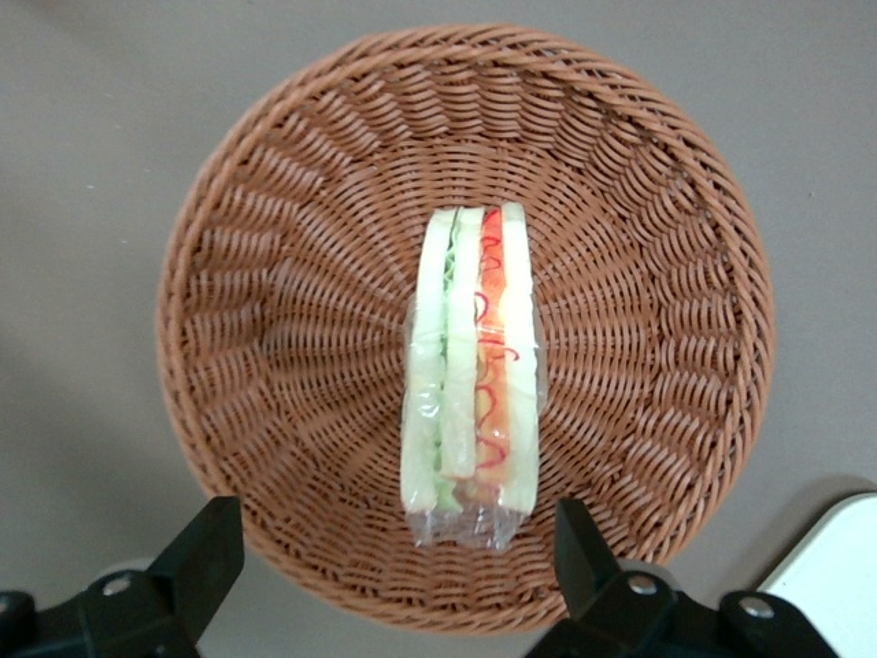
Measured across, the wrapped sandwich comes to 5.1 centimeters.
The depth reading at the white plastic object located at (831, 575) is 30.9 centimeters.
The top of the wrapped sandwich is 13.1 centimeters above the table.
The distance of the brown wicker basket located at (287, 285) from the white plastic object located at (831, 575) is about 35.5 centimeters.
